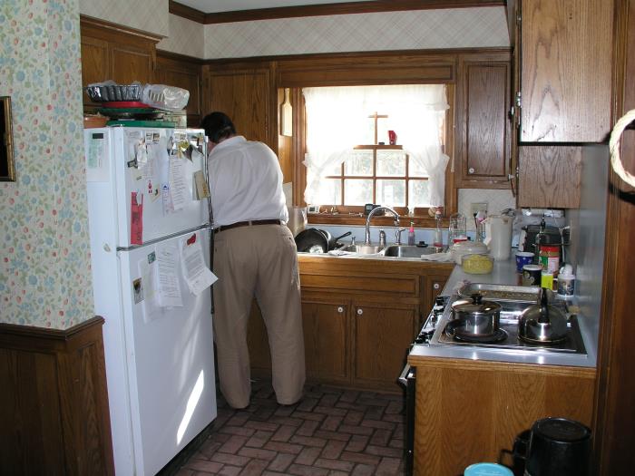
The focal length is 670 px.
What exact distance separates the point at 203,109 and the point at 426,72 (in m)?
1.47

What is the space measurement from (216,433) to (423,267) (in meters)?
1.41

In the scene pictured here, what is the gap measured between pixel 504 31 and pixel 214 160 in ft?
6.06

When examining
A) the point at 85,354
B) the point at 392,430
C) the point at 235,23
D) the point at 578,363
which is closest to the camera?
the point at 578,363

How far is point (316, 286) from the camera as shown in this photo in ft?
12.8

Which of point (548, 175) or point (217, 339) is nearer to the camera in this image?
point (548, 175)

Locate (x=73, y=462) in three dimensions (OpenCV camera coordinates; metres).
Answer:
(-0.91, 0.84, 2.49)

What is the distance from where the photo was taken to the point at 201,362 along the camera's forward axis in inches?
124

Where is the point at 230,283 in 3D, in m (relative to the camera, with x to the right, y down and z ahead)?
(-0.44, 0.23, 3.42)

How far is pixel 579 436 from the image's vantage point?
1.34m

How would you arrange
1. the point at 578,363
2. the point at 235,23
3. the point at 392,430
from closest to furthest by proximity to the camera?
the point at 578,363 → the point at 392,430 → the point at 235,23

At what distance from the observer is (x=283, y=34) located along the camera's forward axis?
4.25 m

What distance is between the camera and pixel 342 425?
344 centimetres

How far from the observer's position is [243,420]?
348 centimetres

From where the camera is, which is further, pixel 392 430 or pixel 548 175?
pixel 392 430

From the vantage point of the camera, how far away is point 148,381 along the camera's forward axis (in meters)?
2.68

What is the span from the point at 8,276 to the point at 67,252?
267 millimetres

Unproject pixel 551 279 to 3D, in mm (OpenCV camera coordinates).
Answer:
(1062, 189, 3025)

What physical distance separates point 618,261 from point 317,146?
3.05 meters

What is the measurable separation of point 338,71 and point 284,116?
1.56 feet

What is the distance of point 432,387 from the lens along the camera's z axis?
83.9 inches

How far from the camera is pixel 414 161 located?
14.5 ft

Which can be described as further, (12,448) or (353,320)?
(353,320)
